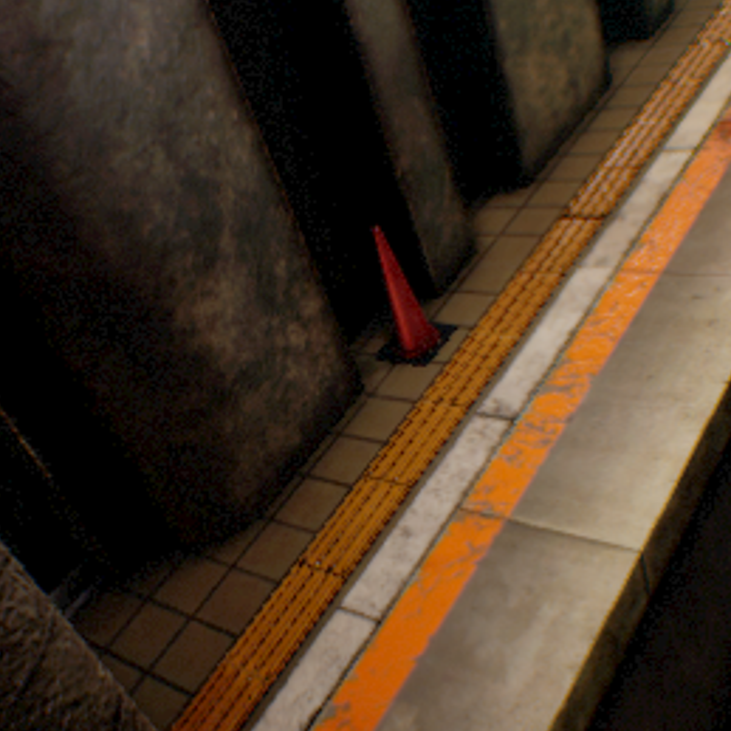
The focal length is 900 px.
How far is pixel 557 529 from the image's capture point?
417 cm

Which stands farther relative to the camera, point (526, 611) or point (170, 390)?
point (170, 390)

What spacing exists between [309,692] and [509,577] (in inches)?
40.2

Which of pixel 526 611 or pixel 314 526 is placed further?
pixel 314 526

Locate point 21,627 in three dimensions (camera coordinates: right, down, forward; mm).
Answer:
(-830, 636, 2061)

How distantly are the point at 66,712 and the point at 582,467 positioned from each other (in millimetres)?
2910

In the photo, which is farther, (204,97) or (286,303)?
(286,303)

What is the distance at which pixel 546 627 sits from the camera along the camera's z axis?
148 inches

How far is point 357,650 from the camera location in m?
3.94

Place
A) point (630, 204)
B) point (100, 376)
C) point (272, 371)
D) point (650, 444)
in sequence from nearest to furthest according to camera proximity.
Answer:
point (100, 376)
point (650, 444)
point (272, 371)
point (630, 204)

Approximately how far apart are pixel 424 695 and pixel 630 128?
4798 mm

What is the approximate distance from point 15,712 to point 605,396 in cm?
350

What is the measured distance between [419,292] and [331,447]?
4.65 feet

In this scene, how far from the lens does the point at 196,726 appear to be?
383 cm

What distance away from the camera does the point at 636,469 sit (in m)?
4.32

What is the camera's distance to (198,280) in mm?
4300

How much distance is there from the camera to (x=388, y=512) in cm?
454

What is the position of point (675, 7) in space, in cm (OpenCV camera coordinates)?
(270, -312, 855)

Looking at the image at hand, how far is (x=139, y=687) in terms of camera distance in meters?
4.12

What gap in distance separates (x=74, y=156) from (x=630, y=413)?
9.49 ft

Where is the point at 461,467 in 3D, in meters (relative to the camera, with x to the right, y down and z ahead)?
(0.48, 0.54, 4.67)

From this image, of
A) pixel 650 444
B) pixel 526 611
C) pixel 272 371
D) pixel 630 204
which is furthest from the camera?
pixel 630 204

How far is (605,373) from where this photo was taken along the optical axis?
4.92m
